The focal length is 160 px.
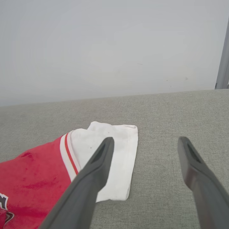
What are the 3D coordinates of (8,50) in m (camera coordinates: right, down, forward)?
(-0.326, -0.199, 0.542)

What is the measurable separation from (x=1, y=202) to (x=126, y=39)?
443 millimetres

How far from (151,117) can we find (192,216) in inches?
7.31

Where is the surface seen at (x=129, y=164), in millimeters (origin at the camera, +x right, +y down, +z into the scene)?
(24, 78, 242)

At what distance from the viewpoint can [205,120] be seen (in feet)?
0.916

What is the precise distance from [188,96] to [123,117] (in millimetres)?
165

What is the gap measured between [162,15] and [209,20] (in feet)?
0.430

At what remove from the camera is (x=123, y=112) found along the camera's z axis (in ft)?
1.153

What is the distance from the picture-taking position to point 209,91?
0.355 m

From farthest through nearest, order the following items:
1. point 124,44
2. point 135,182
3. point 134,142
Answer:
point 124,44
point 134,142
point 135,182

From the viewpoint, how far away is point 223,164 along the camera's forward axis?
0.688 ft

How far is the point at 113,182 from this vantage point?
226 mm

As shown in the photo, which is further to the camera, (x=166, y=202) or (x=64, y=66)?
(x=64, y=66)

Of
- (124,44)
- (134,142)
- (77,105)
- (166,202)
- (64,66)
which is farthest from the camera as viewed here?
(64,66)

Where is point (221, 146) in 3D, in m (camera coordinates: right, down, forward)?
(0.173, 0.053, 0.231)

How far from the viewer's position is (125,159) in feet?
0.818

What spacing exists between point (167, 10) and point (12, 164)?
18.46 inches

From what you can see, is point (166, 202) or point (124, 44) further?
point (124, 44)

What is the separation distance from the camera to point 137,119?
322 millimetres

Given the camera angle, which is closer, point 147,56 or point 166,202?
point 166,202

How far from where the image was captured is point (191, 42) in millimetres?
429

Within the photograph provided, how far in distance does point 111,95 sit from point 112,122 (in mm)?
269

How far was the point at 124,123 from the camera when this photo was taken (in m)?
0.319
